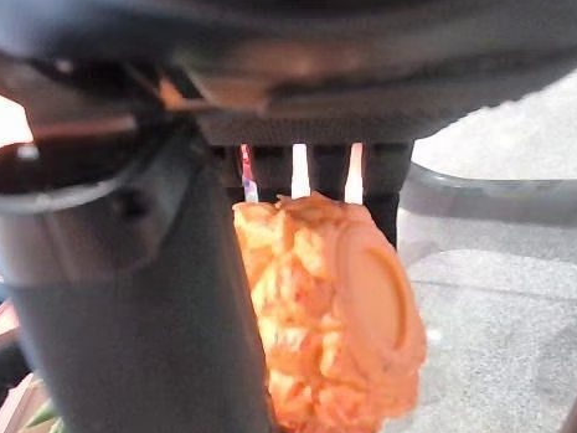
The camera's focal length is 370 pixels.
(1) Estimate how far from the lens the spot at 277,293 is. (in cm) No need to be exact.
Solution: 11 cm.
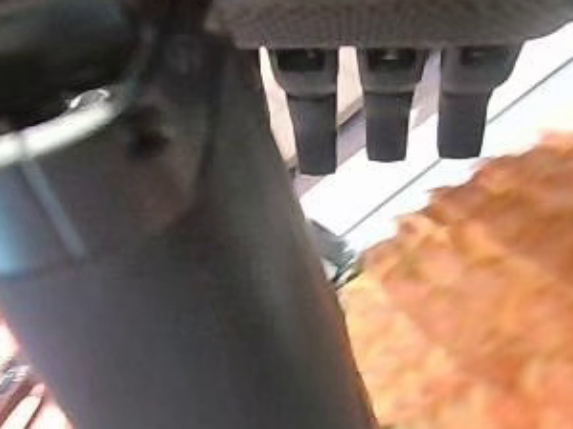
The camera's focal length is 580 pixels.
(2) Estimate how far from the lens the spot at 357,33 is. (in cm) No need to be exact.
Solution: 7 cm.
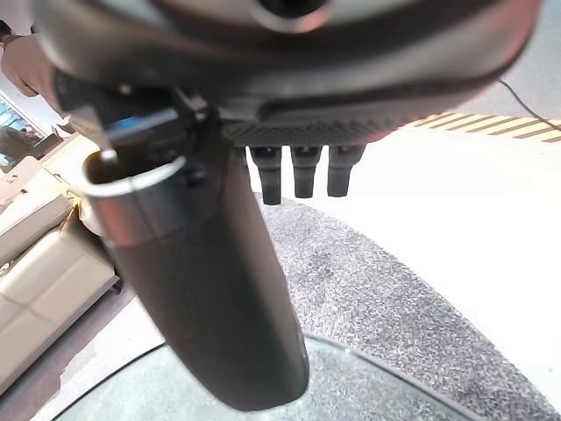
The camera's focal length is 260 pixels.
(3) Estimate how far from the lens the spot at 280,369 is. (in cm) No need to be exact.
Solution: 6 cm.
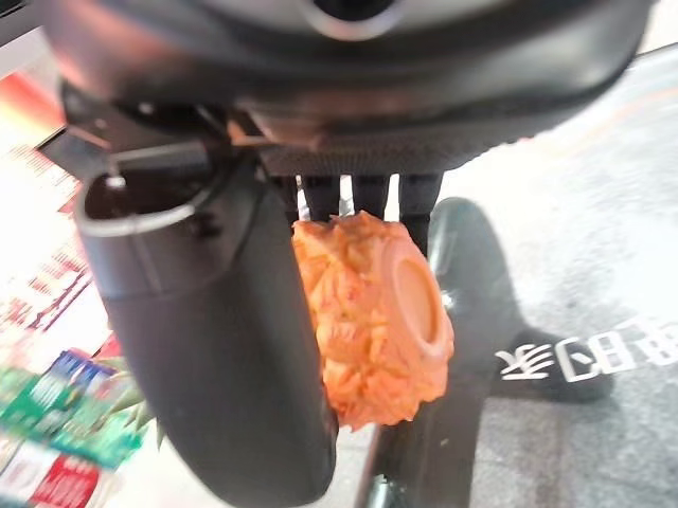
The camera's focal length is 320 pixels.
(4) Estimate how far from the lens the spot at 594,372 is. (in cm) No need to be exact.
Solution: 13 cm.
